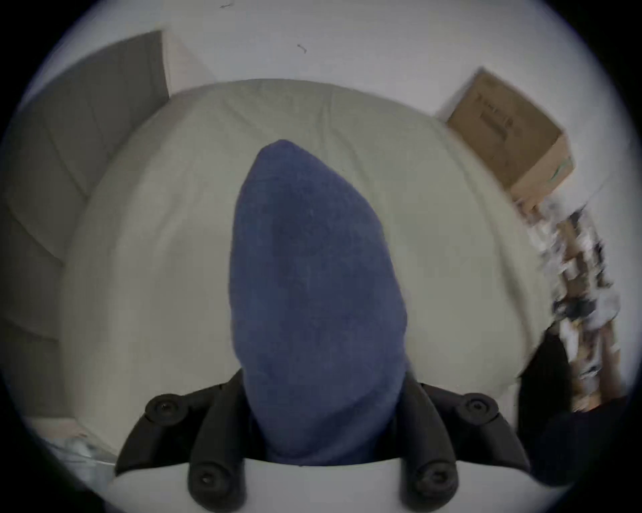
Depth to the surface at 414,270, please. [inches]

10.1

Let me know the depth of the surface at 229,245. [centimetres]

22.6

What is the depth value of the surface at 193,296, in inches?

7.5

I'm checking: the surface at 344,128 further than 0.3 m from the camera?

Yep

